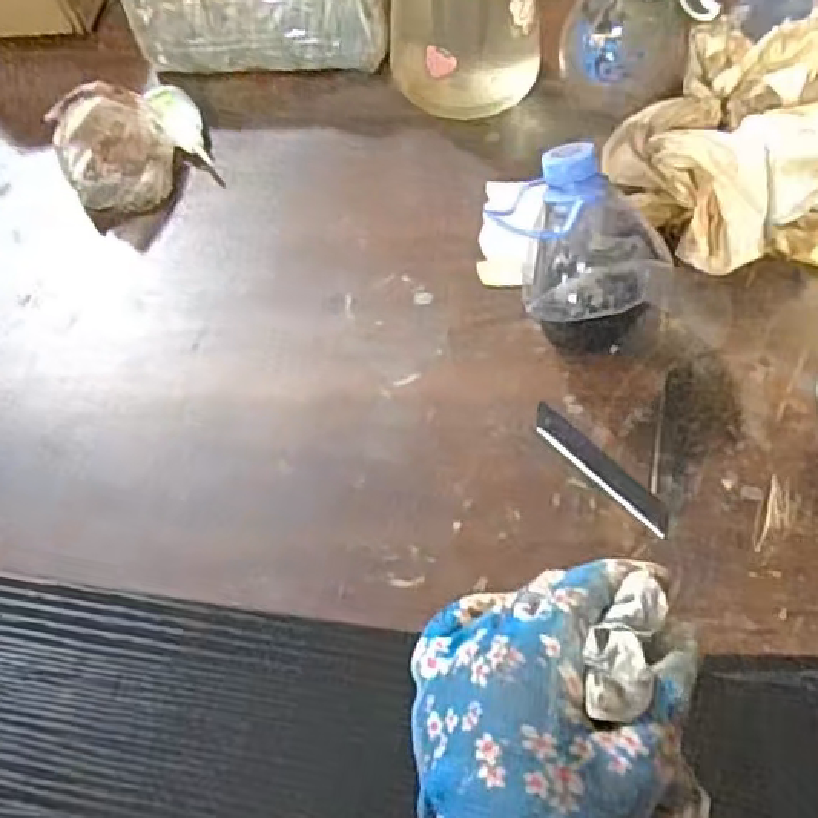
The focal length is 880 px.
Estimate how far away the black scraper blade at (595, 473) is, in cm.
51.8
